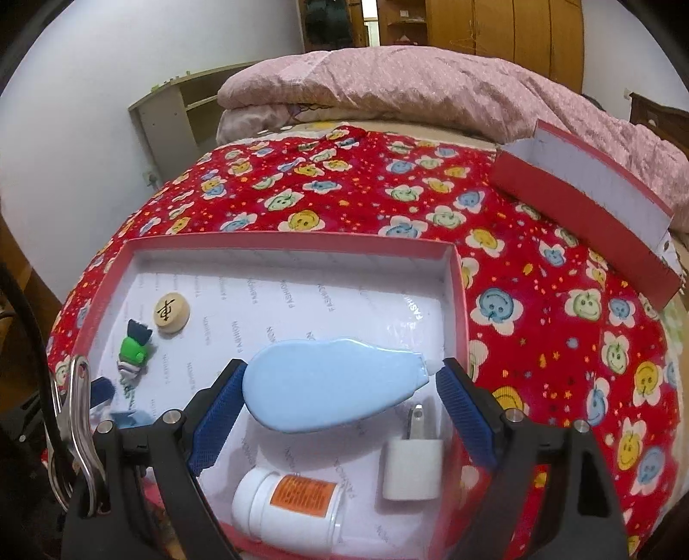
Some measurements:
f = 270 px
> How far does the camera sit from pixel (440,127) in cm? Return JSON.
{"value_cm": 48.0}
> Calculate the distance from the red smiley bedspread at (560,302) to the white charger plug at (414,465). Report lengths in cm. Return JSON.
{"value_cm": 15.7}
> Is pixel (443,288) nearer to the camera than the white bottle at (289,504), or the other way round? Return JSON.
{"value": "white bottle at (289,504)"}
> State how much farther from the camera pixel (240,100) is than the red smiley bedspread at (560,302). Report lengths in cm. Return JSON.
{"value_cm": 41.2}
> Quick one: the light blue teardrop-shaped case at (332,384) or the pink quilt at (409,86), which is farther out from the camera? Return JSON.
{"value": "pink quilt"}
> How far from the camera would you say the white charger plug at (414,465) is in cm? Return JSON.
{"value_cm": 9.1}
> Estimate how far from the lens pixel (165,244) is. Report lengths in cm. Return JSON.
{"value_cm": 18.7}
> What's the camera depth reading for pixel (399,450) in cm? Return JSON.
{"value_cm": 9.6}
